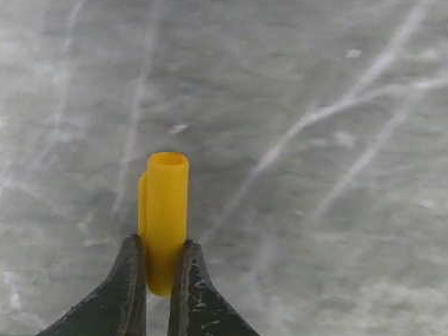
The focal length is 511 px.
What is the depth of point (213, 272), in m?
0.19
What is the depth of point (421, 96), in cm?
17.8
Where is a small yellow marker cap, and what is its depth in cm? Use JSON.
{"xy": [164, 208], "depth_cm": 13.7}
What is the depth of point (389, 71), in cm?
17.2
